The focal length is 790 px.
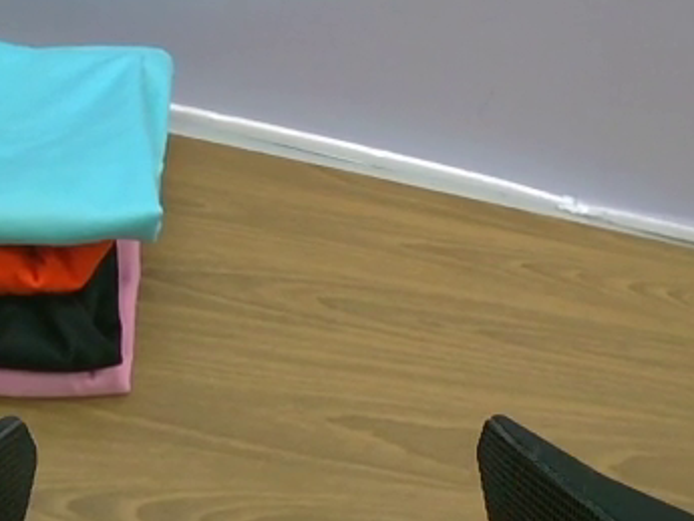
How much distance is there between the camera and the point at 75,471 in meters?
0.402

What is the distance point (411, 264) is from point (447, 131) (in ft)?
0.427

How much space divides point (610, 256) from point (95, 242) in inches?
16.84

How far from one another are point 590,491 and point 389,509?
1.172 ft

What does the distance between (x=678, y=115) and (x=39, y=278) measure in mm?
496

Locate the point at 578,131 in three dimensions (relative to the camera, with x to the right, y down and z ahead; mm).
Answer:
(182, -101, 653)

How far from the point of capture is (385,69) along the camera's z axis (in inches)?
24.20

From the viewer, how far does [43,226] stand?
1.223 ft

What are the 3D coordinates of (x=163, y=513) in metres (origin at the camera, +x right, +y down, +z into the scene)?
(-0.097, 0.134, 0.401)

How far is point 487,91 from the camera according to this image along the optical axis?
2.058ft

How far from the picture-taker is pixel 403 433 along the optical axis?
482mm

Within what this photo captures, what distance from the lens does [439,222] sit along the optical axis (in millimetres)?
629

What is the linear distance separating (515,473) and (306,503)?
32.1cm

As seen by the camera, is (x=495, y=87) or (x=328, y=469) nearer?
(x=328, y=469)

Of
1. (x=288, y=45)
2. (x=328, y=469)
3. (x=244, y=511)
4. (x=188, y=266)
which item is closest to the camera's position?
(x=244, y=511)

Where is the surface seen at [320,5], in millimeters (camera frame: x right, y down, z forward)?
(-20, -180, 577)

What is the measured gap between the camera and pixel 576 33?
1.938 feet

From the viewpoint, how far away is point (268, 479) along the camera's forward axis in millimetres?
433

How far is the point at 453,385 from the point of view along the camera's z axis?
51.9cm

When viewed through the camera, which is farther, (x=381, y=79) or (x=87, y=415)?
(x=381, y=79)

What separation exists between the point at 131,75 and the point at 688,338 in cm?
44.9

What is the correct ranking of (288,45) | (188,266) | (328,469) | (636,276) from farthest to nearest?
(636,276), (288,45), (188,266), (328,469)
